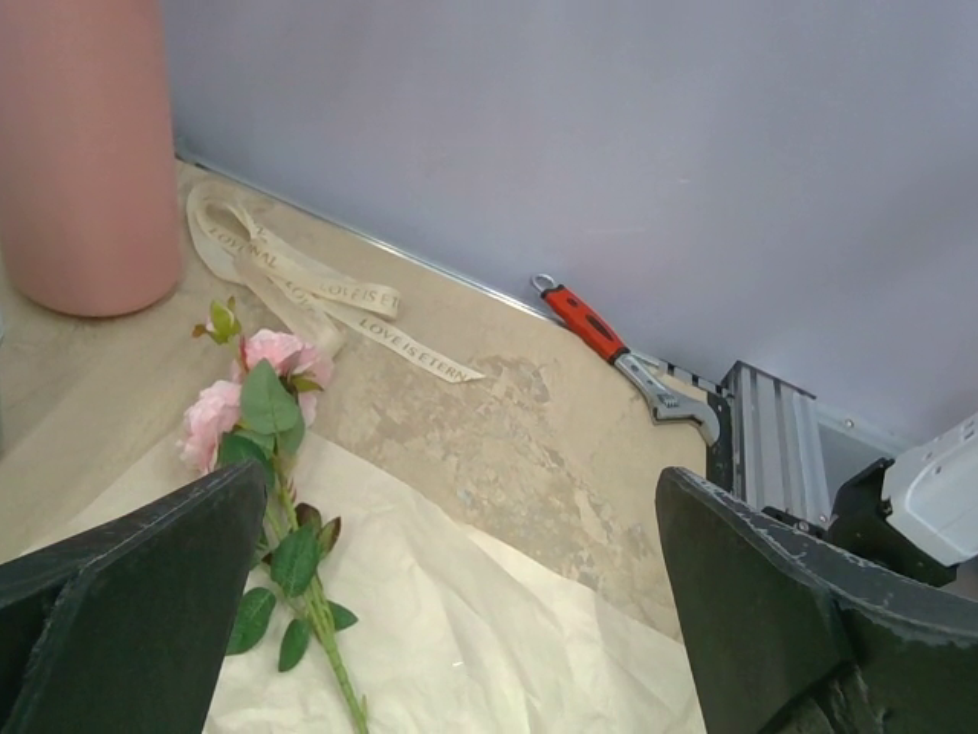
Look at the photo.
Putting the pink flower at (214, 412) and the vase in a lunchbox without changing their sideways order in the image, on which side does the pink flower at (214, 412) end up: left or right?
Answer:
right
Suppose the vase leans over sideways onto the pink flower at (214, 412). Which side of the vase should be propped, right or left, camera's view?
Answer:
right
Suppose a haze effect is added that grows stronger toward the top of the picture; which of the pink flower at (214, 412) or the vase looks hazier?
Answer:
the vase
